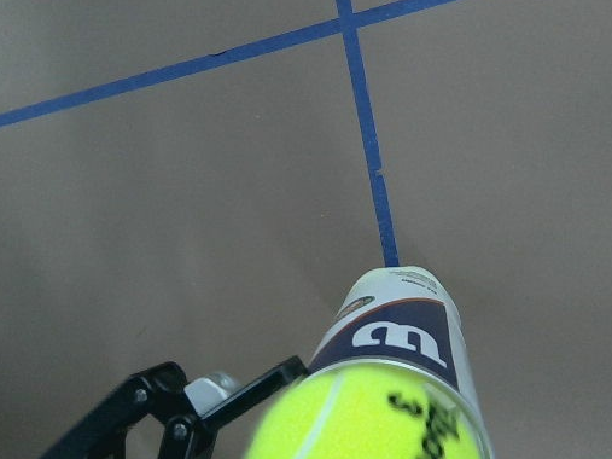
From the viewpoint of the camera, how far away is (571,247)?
359 millimetres

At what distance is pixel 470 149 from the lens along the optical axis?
1.209 ft

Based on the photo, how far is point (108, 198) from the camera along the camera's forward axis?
0.43 metres

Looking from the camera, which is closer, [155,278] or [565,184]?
[565,184]

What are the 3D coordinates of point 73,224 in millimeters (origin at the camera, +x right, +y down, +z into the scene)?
(-186, -4, 443)

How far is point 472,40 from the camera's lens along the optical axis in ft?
1.19

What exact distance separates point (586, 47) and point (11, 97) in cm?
42.2

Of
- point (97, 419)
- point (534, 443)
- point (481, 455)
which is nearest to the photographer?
point (481, 455)

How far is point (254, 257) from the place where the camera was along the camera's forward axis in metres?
0.41

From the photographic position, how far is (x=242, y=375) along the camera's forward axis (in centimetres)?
42.0

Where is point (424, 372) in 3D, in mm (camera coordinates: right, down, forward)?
(37, 45, 174)

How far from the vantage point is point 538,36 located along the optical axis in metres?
0.35

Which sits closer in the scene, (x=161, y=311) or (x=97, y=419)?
(x=97, y=419)

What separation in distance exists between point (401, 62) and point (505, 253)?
0.14 m

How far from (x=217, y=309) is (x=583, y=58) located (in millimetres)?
301

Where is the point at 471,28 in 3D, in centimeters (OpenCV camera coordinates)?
(10.7, -13.0, 36.2)

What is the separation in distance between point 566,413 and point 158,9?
0.40 m

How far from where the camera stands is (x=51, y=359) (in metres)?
0.46

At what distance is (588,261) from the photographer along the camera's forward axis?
1.173ft

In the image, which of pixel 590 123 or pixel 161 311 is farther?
pixel 161 311

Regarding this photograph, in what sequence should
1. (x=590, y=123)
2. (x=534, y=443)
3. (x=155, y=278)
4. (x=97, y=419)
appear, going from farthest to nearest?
(x=155, y=278)
(x=534, y=443)
(x=590, y=123)
(x=97, y=419)

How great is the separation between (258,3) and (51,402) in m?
0.36

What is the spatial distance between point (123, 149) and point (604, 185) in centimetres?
33.8
